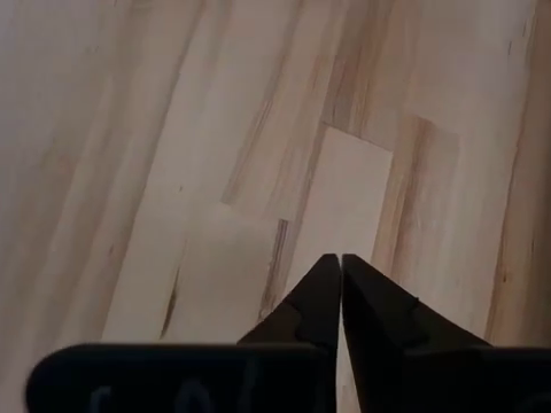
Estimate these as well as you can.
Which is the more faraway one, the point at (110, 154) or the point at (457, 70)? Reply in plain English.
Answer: The point at (457, 70) is deeper.
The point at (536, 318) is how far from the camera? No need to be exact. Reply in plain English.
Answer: Depth: 23 centimetres.
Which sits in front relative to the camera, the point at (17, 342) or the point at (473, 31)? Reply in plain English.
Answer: That's the point at (17, 342).
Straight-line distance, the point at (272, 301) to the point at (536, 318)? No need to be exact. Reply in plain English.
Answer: Approximately 19 centimetres.
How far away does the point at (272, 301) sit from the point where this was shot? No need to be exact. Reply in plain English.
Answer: It's roughly 17 centimetres from the lens.
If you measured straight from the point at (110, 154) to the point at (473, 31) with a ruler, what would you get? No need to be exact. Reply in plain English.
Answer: Roughly 22 centimetres in a straight line.
